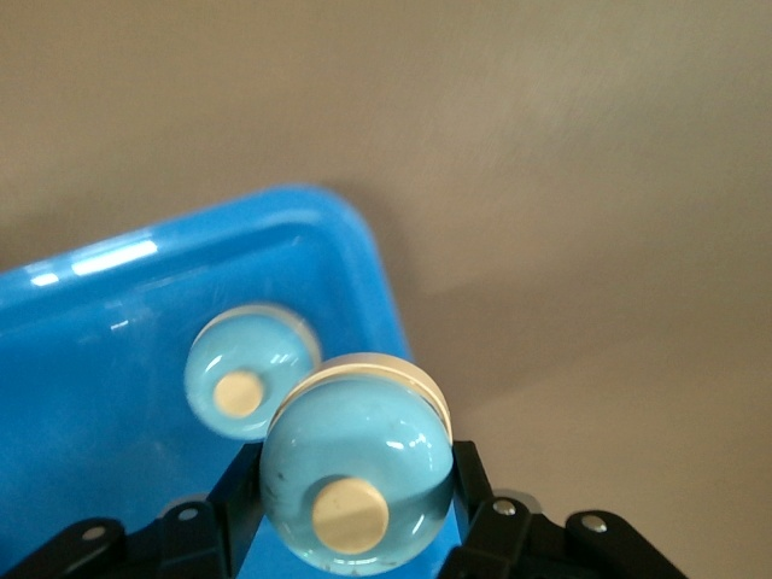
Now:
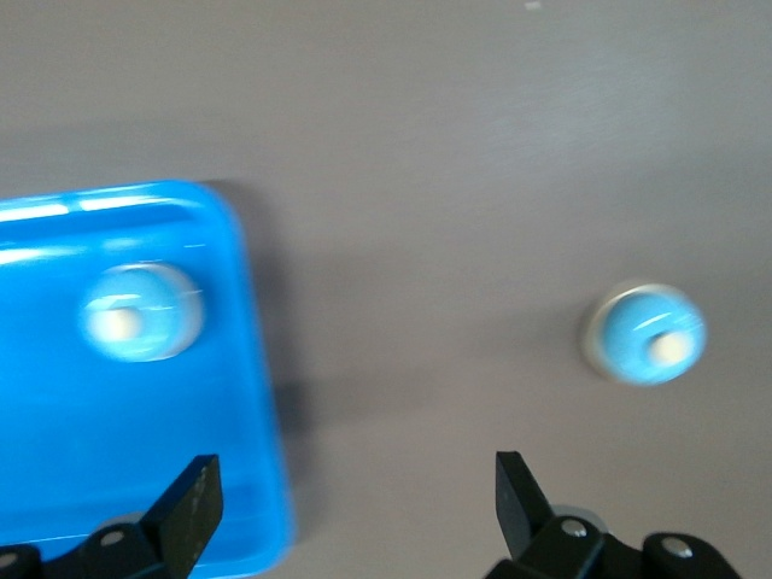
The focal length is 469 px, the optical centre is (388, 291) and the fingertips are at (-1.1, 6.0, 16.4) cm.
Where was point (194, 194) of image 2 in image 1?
[311, 199]
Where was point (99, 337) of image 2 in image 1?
[217, 413]
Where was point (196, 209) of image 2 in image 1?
[313, 220]
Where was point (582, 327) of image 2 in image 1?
out of view
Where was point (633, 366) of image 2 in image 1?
out of view
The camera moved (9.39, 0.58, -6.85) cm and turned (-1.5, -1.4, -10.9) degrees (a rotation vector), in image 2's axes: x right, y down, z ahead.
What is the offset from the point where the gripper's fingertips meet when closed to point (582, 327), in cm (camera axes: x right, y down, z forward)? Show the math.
Same point in image 1: out of view, so can't triangulate
Depth by eye ≈ 31.0 cm
Right of the camera = (x - centre x) · depth / focal length = (582 - 388) · 31.0 / 469 = 12.8 cm
Down from the camera = (y - centre y) · depth / focal length = (327 - 291) · 31.0 / 469 = 2.4 cm
From the fingertips = (right, down, depth) - fingertips = (12.8, 2.4, 31.0) - (-1.1, 6.0, 16.4) = (13.9, -3.6, 14.6) cm
Would the fingertips close on that exact spot? no
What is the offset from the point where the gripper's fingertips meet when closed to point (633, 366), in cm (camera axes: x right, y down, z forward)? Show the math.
Same point in image 1: out of view, so can't triangulate
Depth by eye ≈ 27.8 cm
Right of the camera ≈ 14.7 cm
Down from the camera ≈ 4.5 cm
From the fingertips = (right, down, depth) - fingertips = (14.7, 4.5, 27.8) - (-1.1, 6.0, 16.4) = (15.8, -1.5, 11.4) cm
Would the fingertips close on that exact spot? no
